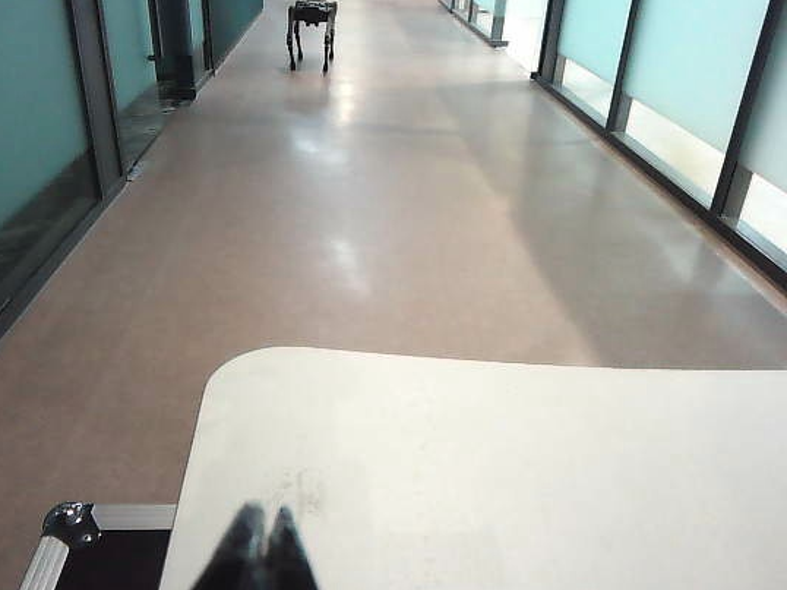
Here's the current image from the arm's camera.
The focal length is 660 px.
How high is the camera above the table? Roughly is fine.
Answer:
231 millimeters
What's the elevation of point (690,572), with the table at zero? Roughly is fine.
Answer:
0 millimeters
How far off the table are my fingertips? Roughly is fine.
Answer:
155 millimeters
